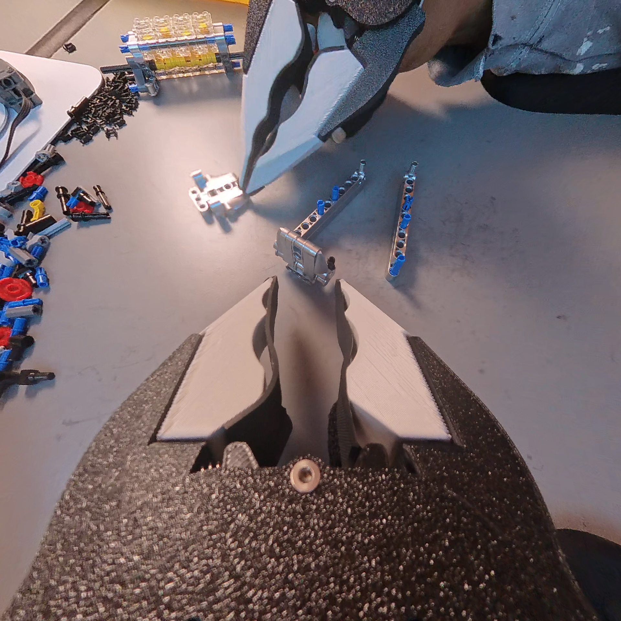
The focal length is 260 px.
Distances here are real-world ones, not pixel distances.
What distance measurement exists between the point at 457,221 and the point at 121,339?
247 millimetres

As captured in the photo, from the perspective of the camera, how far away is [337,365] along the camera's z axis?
6.20 inches

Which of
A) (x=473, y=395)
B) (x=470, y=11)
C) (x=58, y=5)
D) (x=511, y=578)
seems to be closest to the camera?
(x=511, y=578)

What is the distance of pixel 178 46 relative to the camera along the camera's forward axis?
225 mm

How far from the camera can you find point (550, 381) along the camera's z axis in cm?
15.3

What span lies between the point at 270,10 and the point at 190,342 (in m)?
0.187

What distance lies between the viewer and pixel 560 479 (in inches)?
5.32

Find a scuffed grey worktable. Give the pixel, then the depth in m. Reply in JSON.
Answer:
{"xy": [470, 336], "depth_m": 0.164}

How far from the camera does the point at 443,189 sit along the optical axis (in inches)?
8.14

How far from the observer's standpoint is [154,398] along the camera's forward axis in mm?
72

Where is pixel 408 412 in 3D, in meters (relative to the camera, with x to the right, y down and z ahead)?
(0.026, 0.027, 0.069)

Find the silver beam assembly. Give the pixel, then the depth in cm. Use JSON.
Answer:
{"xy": [304, 257], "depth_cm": 15.0}

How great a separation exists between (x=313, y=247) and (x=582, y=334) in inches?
6.96

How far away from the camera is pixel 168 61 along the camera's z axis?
23.5cm

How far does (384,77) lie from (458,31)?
0.338 ft

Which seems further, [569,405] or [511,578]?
[569,405]

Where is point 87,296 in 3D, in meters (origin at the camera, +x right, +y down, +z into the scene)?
(-0.149, -0.010, 0.174)

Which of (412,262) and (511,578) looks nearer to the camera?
(511,578)

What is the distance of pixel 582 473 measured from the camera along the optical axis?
136 millimetres
